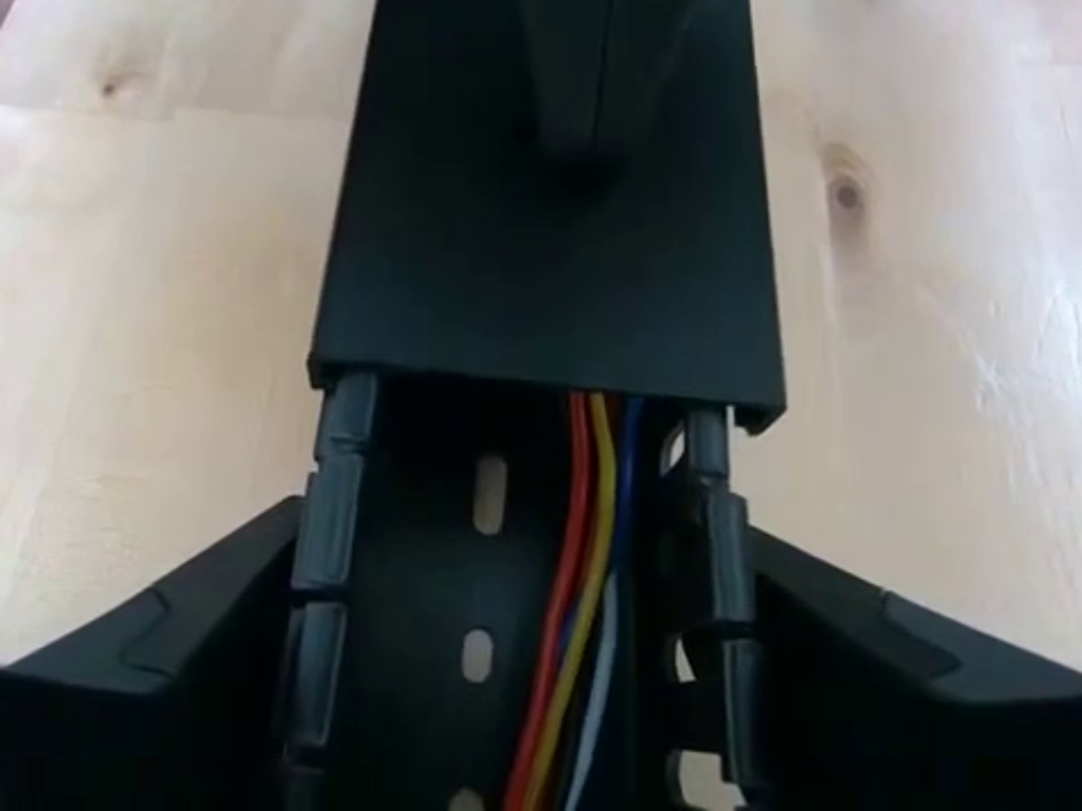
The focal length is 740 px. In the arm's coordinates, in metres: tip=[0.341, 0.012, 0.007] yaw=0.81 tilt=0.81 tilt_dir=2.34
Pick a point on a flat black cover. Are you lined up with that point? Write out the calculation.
Flat black cover: at (542, 246)
Spot straight below the gripper: (500, 538)
Gap right in the picture ≈ 0.001 m
Gap up in the picture ≈ 0.022 m
Picture right, in the arm's axes = (cos(yaw), sin(yaw)) = (cos(0.81), sin(0.81)) = (0.689, 0.724)
Picture up, in the arm's axes = (-sin(yaw), cos(yaw)) = (-0.724, 0.689)
Move = gap right · picture right + gap up · picture up = 0.001 · (0.689, 0.724) + 0.022 · (-0.724, 0.689) = (-0.015, 0.016) m
Target = tip + move = (0.341, 0.012) + (-0.015, 0.016) = (0.326, 0.028) m
Length of the move = √((-0.015)² + 0.016²) = 0.022 m
Lined up (within 0.02 m)? 0.022 ≥ 0.02, so no
